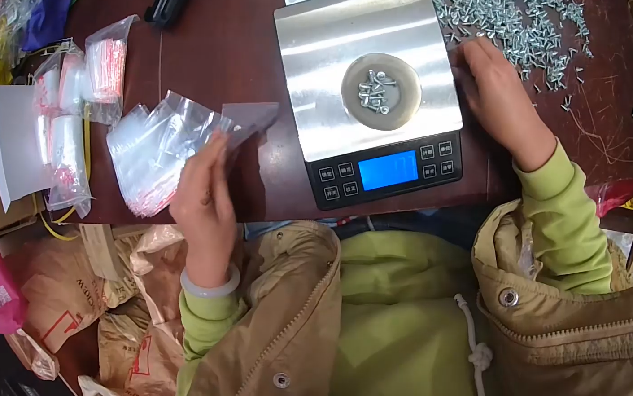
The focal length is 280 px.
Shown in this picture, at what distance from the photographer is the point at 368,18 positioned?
29.84 inches

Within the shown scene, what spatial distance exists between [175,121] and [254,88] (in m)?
0.112

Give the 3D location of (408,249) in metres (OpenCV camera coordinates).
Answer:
(0.105, 0.060, 0.304)

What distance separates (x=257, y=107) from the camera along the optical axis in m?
0.285

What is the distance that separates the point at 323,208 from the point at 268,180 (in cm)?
6.9

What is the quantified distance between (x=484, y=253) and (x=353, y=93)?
0.181 metres

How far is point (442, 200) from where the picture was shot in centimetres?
29.4

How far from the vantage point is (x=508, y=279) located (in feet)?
0.492

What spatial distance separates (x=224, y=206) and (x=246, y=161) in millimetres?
76

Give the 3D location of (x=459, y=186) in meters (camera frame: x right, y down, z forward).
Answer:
(0.161, -0.011, 0.284)

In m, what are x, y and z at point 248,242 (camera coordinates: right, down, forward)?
(-0.110, 0.072, 0.433)

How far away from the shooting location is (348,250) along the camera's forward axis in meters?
0.311

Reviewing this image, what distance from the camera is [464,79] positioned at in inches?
9.07

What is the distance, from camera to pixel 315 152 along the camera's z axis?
0.857 ft

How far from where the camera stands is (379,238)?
30.5 centimetres

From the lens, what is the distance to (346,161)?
273mm

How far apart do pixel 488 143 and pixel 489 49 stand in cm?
11.5

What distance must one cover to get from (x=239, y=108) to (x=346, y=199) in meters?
0.156
